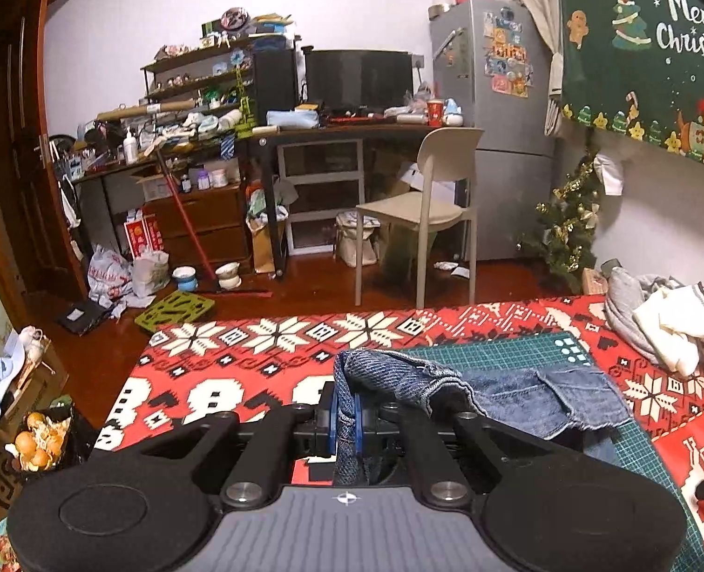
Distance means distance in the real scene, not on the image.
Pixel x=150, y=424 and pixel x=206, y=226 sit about 1.48 meters from each other.
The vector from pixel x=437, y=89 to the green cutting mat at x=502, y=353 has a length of 1.81 meters.
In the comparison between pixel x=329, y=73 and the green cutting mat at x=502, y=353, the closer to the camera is the green cutting mat at x=502, y=353.
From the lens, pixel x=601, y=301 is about 0.53 meters away.
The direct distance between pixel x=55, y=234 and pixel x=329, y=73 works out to 1.77 meters.
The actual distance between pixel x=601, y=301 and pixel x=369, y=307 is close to 1.04 meters.
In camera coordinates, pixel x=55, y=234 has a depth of 1.39 meters.
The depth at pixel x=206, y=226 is 1.64 meters.
